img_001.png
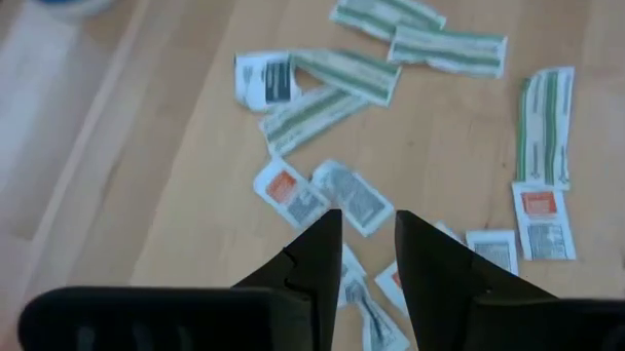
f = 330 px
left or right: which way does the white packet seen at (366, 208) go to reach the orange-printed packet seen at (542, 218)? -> right
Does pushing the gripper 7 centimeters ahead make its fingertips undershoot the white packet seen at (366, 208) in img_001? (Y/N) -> Y
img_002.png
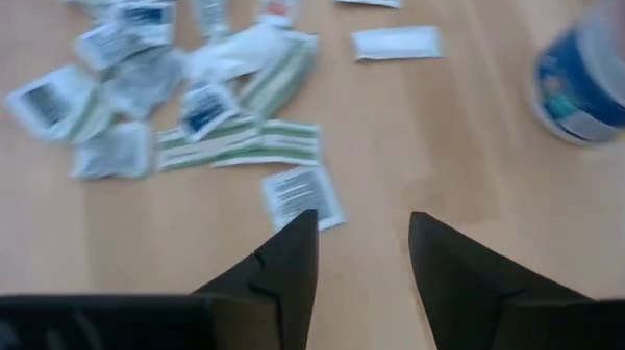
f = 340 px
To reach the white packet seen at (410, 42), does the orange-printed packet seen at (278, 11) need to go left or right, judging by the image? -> right
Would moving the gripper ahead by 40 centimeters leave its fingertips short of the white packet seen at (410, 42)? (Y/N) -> N
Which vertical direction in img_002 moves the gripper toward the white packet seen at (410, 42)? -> up
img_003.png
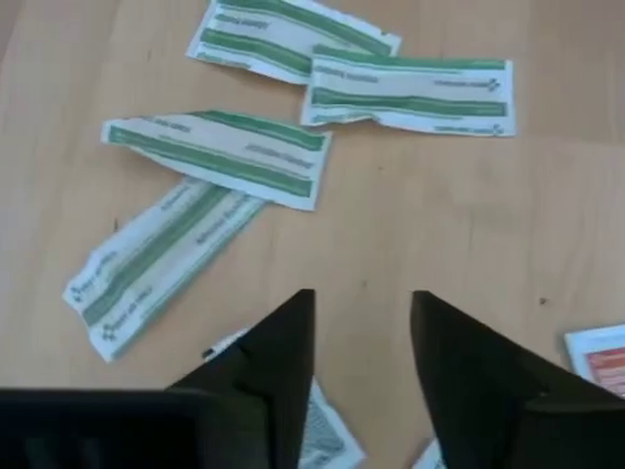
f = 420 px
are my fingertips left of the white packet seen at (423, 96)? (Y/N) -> Y
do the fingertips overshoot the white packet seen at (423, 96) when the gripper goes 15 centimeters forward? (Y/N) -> Y
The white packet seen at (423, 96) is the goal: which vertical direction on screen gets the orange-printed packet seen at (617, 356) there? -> up
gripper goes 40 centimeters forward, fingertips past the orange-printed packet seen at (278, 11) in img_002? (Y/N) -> Y
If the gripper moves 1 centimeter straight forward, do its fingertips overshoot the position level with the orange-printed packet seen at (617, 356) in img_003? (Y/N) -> N
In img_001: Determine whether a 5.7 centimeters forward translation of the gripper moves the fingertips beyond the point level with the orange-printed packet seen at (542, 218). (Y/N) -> N
